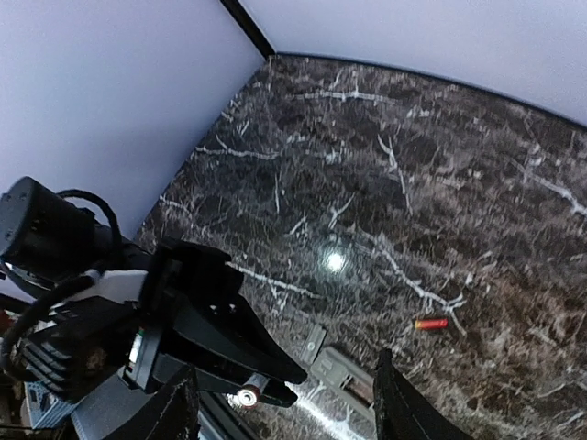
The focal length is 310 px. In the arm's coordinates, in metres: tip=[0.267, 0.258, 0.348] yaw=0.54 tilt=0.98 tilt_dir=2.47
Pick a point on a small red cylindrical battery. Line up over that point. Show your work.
Small red cylindrical battery: pixel (423, 324)
Where the gripper would land: (407, 359)
Gap right in the picture ≈ 0.026 m
Gap up in the picture ≈ 0.044 m
Picture right, in the arm's axes = (cos(yaw), sin(yaw)) = (cos(0.54), sin(0.54)) = (0.858, 0.514)
Picture up, in the arm's axes = (-sin(yaw), cos(yaw)) = (-0.514, 0.858)
Move = gap right × picture right + gap up × picture up = 0.026 × (0.858, 0.514) + 0.044 × (-0.514, 0.858) = (0.000, 0.051) m
New position = tip + move = (0.267, 0.258) + (0.000, 0.051) = (0.267, 0.309) m
Length of the move = √(0.000² + 0.051²) = 0.051 m
Lined up before moving (within 0.02 m)? 0.051 ≥ 0.02, so no
